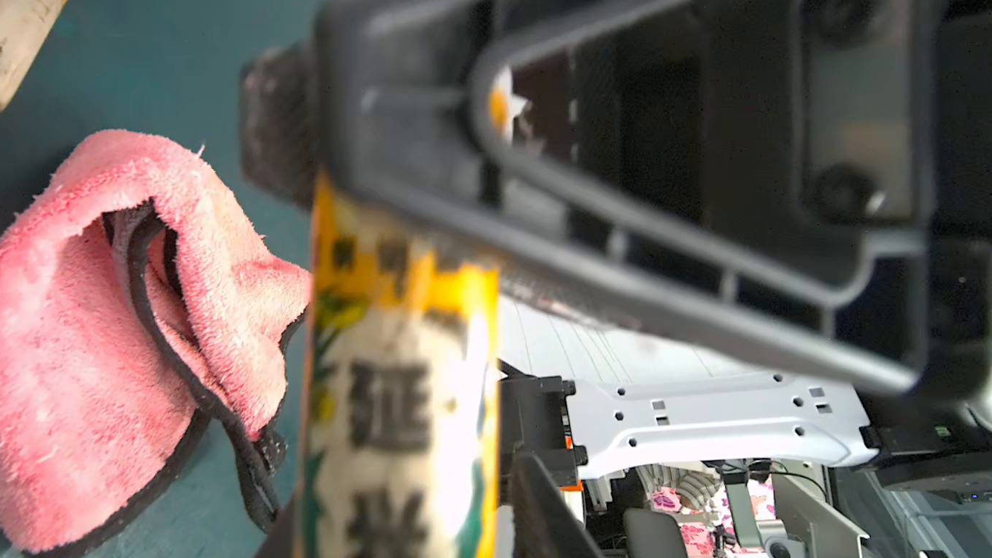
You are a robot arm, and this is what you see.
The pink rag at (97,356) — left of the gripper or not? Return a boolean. True
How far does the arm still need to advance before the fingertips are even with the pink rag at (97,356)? 3.2 in
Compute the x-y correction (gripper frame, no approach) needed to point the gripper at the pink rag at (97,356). Left by 4.9 in, down by 1.6 in
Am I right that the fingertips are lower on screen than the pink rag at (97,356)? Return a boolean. True
